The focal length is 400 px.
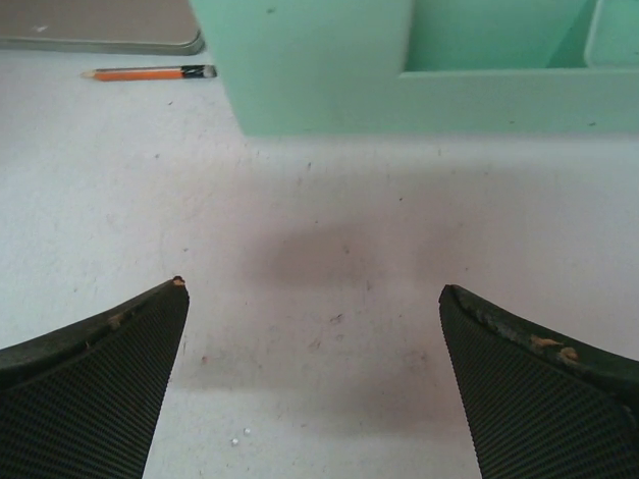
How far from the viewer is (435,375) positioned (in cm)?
17.3

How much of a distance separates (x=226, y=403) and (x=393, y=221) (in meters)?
0.12

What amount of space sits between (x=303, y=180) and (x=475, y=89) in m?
0.09

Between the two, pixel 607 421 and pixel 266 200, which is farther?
pixel 266 200

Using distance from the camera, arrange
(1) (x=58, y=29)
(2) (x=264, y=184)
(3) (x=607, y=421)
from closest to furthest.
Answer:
(3) (x=607, y=421) < (2) (x=264, y=184) < (1) (x=58, y=29)

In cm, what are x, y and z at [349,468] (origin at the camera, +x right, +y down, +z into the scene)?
(1.2, 9.3, 16.2)

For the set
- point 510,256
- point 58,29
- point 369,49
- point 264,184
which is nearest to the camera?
point 369,49

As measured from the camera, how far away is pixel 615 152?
0.21m

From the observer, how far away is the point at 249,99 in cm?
19.3

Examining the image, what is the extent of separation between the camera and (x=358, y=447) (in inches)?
6.46

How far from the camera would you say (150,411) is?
0.387 ft

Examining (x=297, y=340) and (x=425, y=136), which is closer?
(x=297, y=340)

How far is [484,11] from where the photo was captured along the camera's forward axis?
177mm

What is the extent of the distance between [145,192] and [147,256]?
0.124 feet

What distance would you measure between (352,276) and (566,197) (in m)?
0.12

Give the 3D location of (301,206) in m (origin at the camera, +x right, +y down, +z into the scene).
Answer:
(-0.009, -0.017, 0.208)

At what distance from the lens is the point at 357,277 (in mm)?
192

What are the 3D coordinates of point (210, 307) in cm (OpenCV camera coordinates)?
(-5.2, 3.2, 19.1)

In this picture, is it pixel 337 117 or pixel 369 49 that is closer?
pixel 369 49

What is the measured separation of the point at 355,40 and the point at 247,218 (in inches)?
3.84

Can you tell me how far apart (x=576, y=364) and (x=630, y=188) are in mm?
172

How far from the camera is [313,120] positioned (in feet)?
0.68

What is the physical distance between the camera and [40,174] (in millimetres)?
226
